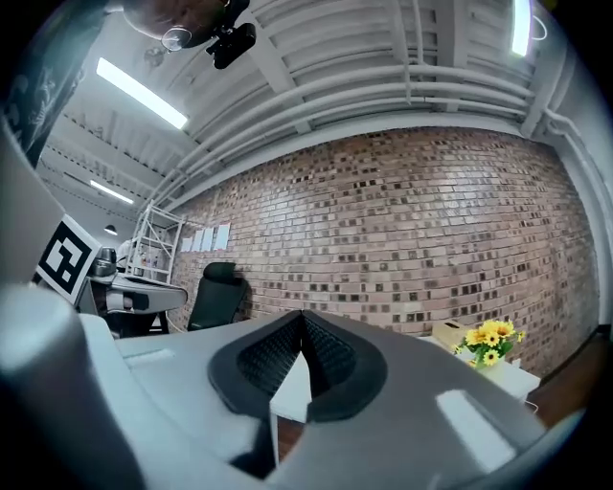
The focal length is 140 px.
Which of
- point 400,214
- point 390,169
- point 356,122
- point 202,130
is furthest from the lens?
point 202,130

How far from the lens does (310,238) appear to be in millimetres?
976

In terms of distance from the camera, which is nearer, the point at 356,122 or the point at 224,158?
the point at 356,122

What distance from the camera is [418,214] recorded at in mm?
738

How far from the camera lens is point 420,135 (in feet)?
2.804

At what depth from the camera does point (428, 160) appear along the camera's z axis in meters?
0.783

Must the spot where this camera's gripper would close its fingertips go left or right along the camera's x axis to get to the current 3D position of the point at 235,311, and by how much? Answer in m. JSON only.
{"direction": "left", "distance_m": 0.485}

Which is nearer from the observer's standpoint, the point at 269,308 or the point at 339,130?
the point at 269,308

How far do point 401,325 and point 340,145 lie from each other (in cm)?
139.5

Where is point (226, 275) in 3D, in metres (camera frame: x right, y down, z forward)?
(-0.603, 0.277, 1.019)

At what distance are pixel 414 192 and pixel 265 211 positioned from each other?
113.5 centimetres

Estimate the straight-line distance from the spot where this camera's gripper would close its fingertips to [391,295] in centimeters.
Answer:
79.0

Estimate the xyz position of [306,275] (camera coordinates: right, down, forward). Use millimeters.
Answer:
(8, 232, 913)

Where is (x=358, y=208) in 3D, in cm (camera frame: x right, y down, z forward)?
(35.4, -20.5, 90.6)

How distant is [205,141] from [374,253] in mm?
2035

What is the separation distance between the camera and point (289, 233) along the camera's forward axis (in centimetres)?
105.7

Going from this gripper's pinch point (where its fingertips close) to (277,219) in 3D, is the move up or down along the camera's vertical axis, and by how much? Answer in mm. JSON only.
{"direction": "up", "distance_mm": 211}

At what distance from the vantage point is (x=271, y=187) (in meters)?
1.288

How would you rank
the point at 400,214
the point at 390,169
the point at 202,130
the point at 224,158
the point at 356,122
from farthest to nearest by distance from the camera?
the point at 224,158
the point at 202,130
the point at 356,122
the point at 390,169
the point at 400,214

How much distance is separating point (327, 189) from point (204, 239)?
1.465 meters

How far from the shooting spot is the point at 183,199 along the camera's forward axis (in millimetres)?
2260

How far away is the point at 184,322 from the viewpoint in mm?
1269

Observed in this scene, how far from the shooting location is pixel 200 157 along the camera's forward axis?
65.91 inches

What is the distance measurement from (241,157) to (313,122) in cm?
105.9

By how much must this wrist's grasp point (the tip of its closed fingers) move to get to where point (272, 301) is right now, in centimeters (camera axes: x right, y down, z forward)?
(-21.8, 38.4, 84.0)

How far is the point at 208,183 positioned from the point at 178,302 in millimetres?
2426
